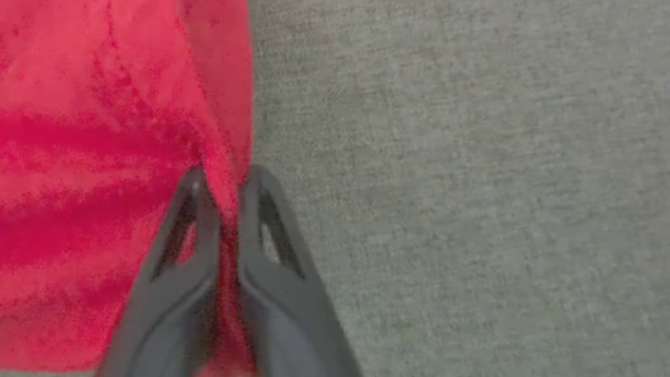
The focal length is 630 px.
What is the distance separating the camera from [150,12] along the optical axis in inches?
4.61

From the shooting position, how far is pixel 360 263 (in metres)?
0.150

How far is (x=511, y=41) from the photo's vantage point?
0.528ft

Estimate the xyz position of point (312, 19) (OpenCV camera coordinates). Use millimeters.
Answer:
(-6, -44, 159)

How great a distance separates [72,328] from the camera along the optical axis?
0.138 metres

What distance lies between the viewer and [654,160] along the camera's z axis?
6.21 inches

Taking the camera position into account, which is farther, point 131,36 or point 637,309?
point 637,309

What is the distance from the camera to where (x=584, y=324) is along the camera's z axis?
0.496ft

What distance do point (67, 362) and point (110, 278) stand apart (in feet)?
0.081

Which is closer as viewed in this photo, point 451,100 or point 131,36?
point 131,36

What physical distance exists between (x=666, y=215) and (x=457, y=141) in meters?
0.049

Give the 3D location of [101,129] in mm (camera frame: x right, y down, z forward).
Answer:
(-49, -12, 125)

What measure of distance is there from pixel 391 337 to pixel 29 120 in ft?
0.307

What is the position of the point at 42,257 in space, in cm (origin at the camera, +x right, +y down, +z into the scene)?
(-6.7, 1.6, 13.5)

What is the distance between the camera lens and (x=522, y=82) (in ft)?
0.522

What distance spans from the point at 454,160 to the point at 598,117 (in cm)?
3.6

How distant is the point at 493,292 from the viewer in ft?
0.495

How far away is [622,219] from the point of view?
0.155m

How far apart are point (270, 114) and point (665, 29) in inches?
3.90

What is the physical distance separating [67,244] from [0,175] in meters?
0.022

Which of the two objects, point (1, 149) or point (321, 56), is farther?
point (321, 56)
